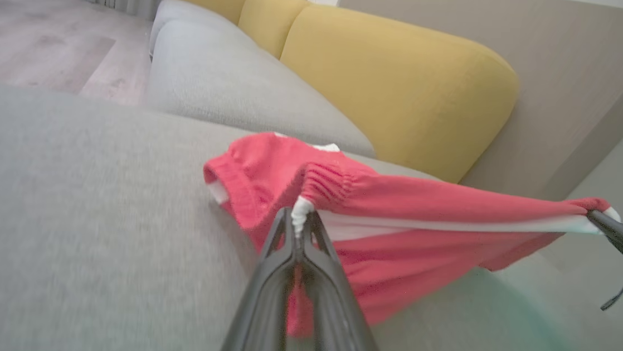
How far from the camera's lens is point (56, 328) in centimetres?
10.4

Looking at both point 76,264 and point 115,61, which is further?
point 115,61

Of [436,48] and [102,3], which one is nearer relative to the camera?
[436,48]

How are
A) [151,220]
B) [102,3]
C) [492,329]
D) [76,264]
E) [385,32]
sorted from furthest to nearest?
[102,3]
[385,32]
[492,329]
[151,220]
[76,264]

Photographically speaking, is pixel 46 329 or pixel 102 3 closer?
pixel 46 329

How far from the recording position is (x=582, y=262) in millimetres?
826

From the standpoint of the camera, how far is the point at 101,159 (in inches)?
7.93

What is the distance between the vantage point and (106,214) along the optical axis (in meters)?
0.161

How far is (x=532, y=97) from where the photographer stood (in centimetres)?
80.6

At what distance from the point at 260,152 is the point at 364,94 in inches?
30.62

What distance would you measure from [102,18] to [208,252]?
9.676 feet

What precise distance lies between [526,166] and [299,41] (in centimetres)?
111.8

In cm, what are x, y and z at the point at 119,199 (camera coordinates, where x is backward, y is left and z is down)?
(-17.5, 13.0, 1.6)

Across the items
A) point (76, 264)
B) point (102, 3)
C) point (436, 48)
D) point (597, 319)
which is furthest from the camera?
point (102, 3)

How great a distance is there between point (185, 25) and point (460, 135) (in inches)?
43.77

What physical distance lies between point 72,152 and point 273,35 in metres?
1.703

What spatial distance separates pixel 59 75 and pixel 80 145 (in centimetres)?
129.8

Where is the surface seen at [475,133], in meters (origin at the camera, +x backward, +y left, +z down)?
(-0.797, -0.463, -0.119)

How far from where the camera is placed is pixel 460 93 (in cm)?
70.9

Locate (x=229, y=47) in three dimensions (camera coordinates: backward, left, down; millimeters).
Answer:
(-948, 283, -438)

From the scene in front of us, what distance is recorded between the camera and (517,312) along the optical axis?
27.7 cm

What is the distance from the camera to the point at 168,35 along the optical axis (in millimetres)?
984

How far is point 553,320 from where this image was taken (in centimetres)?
29.9
